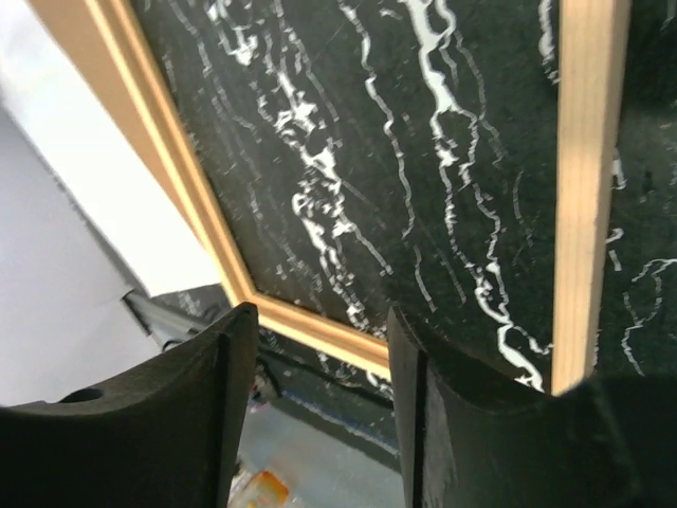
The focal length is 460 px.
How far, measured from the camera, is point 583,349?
0.749 ft

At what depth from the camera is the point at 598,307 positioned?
8.76 inches

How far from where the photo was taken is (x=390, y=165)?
26.2 cm

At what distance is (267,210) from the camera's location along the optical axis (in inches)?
14.69

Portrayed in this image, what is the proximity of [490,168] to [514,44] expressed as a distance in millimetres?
58

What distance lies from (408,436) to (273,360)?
47.7 centimetres

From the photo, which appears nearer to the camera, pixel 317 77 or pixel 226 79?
pixel 317 77

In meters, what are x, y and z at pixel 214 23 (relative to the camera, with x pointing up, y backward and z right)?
(0.144, -0.287, -0.078)

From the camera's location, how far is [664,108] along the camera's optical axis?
16.3cm

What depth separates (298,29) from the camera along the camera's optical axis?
0.811 feet

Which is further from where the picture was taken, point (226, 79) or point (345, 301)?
point (345, 301)

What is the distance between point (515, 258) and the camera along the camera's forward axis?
24.3 cm

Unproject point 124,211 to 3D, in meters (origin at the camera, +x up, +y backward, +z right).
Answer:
(0.054, -0.583, -0.271)

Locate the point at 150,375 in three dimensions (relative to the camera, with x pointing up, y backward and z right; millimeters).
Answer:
(-23, -85, -35)

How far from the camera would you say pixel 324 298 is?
1.304ft

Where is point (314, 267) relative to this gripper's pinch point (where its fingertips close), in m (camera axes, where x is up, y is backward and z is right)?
(0.008, -0.229, -0.014)

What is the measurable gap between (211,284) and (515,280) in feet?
1.251

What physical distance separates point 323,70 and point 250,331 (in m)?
0.172

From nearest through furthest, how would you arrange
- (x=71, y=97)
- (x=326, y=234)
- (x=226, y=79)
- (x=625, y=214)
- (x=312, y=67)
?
(x=625, y=214)
(x=312, y=67)
(x=226, y=79)
(x=326, y=234)
(x=71, y=97)

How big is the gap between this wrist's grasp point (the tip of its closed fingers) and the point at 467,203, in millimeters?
129

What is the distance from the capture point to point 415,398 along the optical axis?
9.9 cm

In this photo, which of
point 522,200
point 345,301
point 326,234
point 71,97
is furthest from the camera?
point 71,97

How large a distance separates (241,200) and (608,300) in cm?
28.1

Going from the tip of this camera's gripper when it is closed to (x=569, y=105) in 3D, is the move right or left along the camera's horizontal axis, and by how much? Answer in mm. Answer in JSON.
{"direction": "right", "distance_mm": 91}

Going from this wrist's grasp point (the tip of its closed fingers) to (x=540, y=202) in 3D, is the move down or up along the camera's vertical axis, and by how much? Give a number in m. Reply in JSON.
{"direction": "up", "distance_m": 0.043}

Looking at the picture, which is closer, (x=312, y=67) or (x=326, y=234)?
(x=312, y=67)

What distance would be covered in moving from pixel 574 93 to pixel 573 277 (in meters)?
0.083
